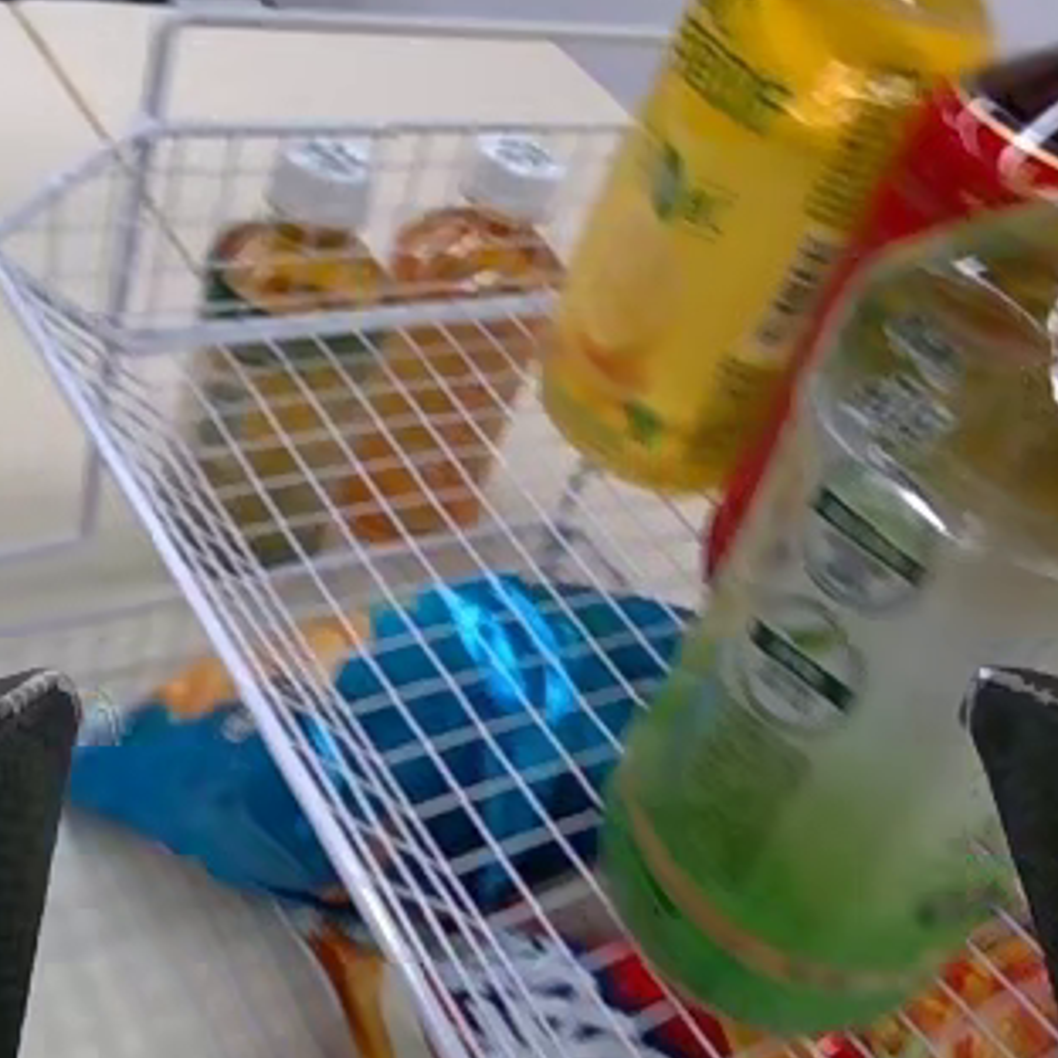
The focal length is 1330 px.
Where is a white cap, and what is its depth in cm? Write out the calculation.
Position in the image: (323, 174)
Endpoints: (273, 178), (367, 186)
Span in the image = √((367 - 273)² + (186 - 178)²) = 94 px
True span ≈ 2.7 cm
Depth = focal length × true span / span in the image = 1330 × 2.7 / 94 = 38.2 cm
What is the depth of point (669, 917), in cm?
20.6
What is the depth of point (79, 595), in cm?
42.8
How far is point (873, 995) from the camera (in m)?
0.20
